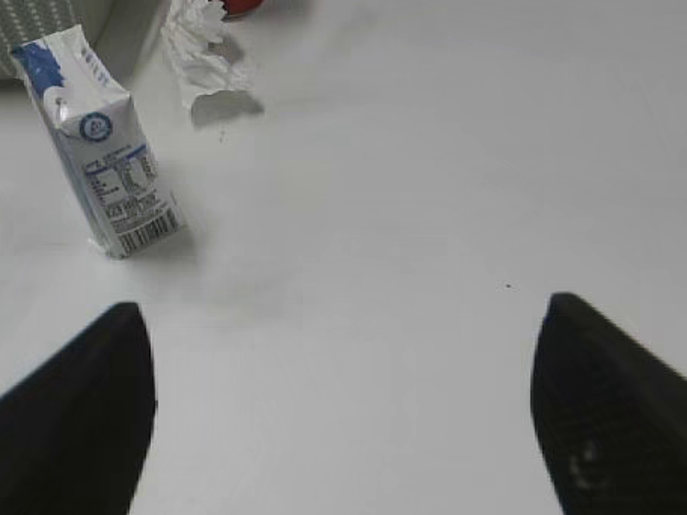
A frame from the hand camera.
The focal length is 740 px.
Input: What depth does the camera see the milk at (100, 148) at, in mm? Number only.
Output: 348
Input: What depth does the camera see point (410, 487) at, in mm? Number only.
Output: 342
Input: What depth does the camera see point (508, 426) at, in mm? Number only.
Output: 354
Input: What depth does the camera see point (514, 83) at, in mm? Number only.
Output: 475
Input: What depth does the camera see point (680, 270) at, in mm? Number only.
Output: 395
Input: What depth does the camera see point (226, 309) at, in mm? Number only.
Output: 395
